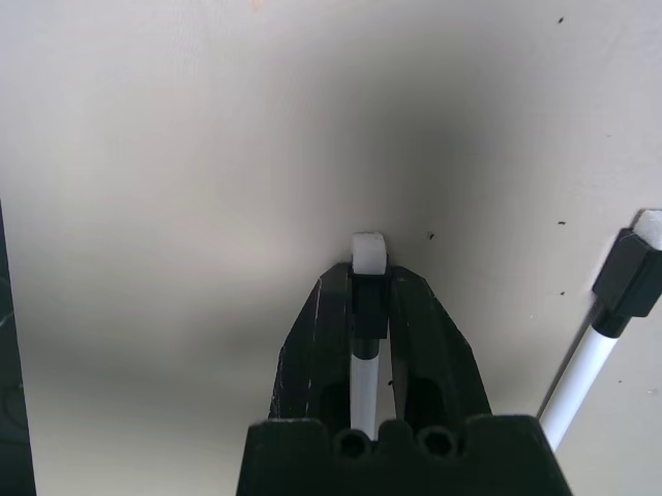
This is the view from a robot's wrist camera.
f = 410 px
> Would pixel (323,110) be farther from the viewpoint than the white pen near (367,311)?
No
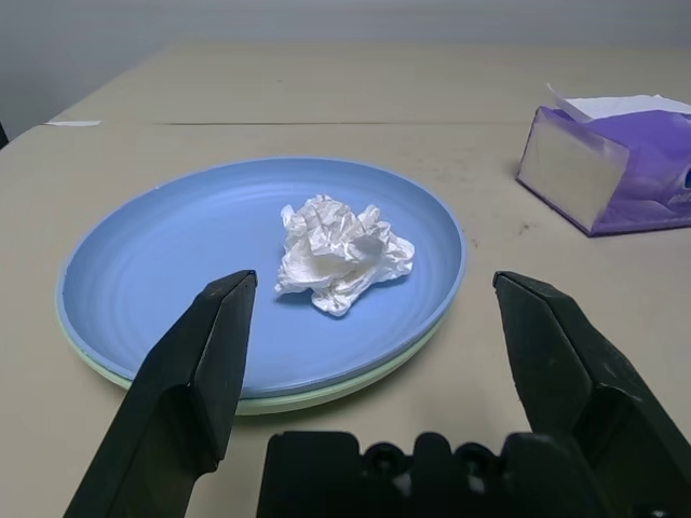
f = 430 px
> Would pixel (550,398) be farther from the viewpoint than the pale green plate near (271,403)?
No
